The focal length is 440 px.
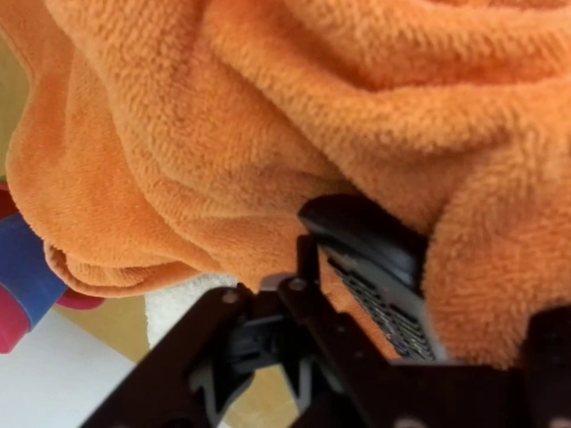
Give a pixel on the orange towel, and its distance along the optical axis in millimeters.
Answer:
(245, 136), 125 millimeters

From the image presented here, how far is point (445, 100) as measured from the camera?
3.67 inches

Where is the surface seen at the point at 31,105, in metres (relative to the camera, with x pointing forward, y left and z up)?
(0.264, 0.151, 0.065)

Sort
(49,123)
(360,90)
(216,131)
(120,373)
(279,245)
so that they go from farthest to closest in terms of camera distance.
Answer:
1. (120,373)
2. (49,123)
3. (279,245)
4. (216,131)
5. (360,90)

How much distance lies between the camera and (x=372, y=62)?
9.9 cm

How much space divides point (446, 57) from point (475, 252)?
44 millimetres

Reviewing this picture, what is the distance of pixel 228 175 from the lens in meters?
0.132

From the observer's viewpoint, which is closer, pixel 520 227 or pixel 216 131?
pixel 520 227

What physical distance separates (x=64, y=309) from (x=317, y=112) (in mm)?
493

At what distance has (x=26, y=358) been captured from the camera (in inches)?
20.03

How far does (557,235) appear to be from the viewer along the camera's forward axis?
0.302ft

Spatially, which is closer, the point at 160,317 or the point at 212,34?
the point at 212,34

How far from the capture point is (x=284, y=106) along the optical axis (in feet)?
0.364

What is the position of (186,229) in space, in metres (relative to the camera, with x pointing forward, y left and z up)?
(0.165, 0.037, -0.006)

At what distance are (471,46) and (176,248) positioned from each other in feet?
0.516

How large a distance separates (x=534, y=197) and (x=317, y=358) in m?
0.057

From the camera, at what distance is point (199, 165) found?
13.3 centimetres

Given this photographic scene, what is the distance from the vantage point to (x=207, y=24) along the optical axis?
11.4 cm

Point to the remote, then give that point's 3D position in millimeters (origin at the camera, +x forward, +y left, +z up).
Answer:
(371,256), at (117, -23, -11)
